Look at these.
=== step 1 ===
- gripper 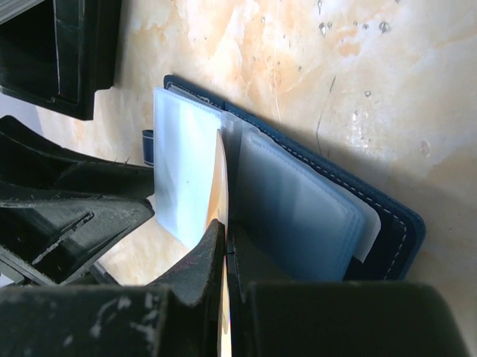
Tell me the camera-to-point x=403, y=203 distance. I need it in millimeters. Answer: 96 mm
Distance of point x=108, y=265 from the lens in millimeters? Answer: 457 mm
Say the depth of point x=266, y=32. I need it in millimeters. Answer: 123 mm
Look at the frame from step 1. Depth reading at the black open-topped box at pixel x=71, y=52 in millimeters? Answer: 215 mm
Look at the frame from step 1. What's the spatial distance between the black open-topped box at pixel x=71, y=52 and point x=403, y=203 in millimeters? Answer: 221 mm
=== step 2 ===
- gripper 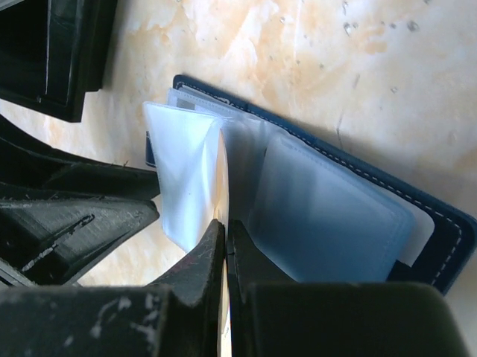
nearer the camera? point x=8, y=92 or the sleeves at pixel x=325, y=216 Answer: the sleeves at pixel x=325, y=216
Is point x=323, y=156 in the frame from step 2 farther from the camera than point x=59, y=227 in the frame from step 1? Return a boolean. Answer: false
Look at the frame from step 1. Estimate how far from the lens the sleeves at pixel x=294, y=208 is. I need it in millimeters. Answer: 125 mm
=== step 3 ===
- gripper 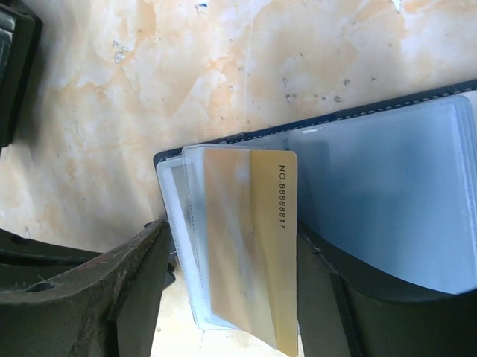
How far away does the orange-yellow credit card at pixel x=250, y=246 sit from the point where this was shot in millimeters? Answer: 137 mm
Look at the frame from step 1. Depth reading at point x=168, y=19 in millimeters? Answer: 178 mm
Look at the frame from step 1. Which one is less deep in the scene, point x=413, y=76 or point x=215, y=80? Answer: point x=413, y=76
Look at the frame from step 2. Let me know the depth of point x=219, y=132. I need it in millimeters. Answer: 149 mm
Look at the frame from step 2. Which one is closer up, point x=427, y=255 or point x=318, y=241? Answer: point x=427, y=255
